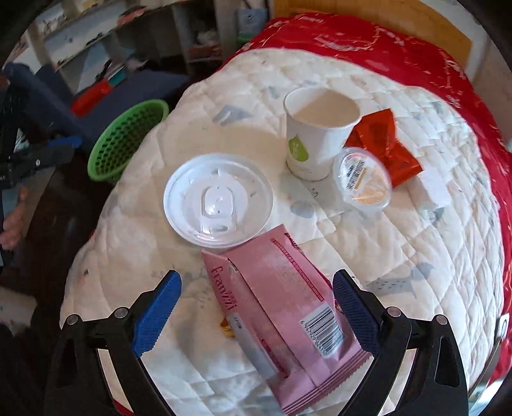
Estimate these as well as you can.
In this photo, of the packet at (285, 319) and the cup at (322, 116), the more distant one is the cup.
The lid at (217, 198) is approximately 3.8 inches in width.
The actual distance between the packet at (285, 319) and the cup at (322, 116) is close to 6.7 inches.
